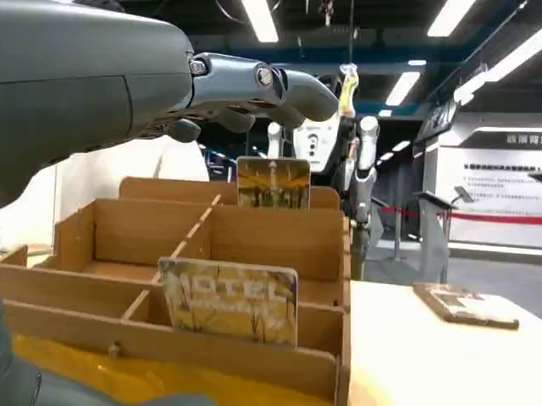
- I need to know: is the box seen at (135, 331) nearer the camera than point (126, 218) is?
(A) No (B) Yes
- B
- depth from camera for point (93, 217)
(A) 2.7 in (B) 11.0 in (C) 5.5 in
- B
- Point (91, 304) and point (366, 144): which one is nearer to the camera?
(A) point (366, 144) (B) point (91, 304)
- B
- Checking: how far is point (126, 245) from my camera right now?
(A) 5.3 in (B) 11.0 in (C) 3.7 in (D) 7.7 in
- B
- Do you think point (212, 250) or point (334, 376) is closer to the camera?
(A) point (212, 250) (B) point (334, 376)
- B
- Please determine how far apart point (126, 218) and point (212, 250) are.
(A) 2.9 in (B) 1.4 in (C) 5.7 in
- A
